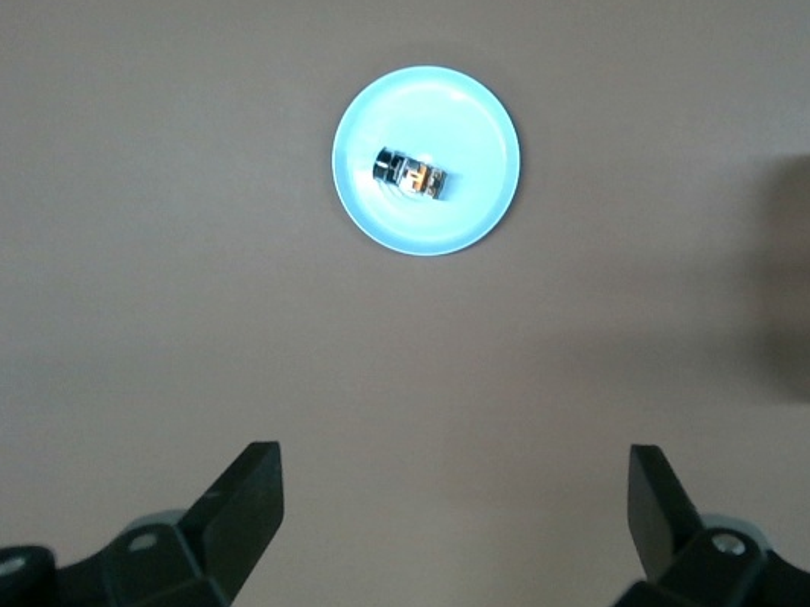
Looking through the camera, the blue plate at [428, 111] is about 59.3 cm away.
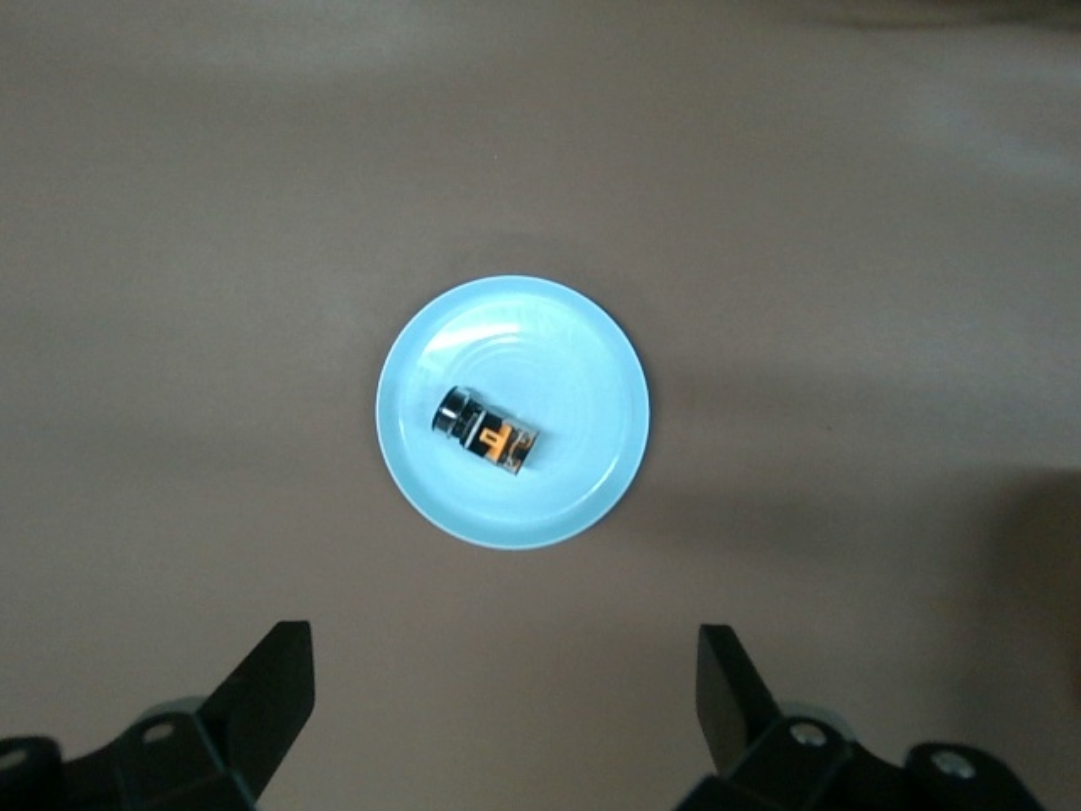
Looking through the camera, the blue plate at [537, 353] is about 45.2 cm away.
